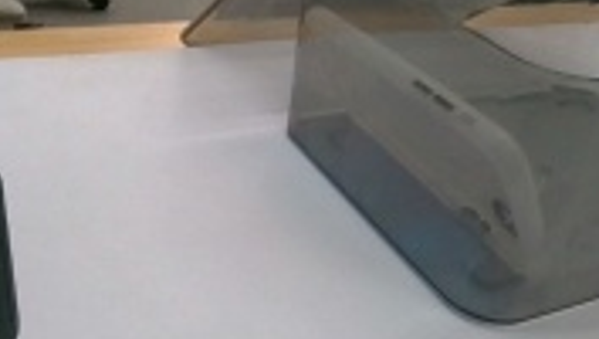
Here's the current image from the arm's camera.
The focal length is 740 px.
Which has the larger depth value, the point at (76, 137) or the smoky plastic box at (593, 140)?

The point at (76, 137)

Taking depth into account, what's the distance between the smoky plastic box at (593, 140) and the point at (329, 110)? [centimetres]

Approximately 12.5 centimetres

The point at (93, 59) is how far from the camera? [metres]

Approximately 0.419 metres

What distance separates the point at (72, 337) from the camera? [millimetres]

Approximately 234 millimetres

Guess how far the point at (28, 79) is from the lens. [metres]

Approximately 0.386 metres

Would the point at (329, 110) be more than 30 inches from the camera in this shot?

No

